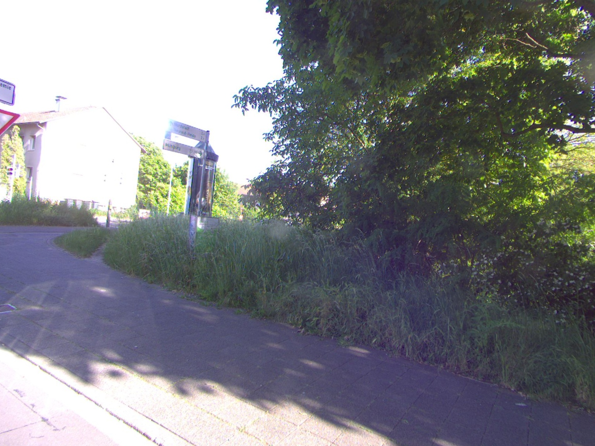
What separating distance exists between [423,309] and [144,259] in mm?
5519

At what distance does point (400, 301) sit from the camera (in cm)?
488

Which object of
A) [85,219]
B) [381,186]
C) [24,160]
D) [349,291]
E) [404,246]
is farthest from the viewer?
[24,160]

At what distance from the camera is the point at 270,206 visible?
9.33m

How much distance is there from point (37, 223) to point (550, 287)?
15.8 meters

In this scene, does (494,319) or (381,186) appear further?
(381,186)

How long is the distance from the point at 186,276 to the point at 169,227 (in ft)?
9.04

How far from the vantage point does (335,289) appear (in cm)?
613

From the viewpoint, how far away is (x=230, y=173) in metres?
44.5

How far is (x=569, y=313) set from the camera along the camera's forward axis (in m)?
5.86

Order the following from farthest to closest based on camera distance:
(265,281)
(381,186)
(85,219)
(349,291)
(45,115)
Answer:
(45,115), (85,219), (381,186), (265,281), (349,291)

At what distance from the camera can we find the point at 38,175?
112 ft

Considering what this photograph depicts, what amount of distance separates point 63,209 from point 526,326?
1591 cm

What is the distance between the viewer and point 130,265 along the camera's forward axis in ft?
25.5

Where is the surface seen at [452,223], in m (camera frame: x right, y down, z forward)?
(2.94, 0.02, 6.75)

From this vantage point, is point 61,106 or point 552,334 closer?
point 552,334

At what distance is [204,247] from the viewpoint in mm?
7862

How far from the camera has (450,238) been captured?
6.67 metres

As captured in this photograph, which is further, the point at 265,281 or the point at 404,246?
the point at 404,246

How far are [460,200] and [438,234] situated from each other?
2.37 ft

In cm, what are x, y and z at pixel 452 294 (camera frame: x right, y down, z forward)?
(257, 114, 590)

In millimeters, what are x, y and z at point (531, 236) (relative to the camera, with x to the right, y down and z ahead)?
(5150, 292, 7754)

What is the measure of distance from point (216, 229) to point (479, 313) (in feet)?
15.2
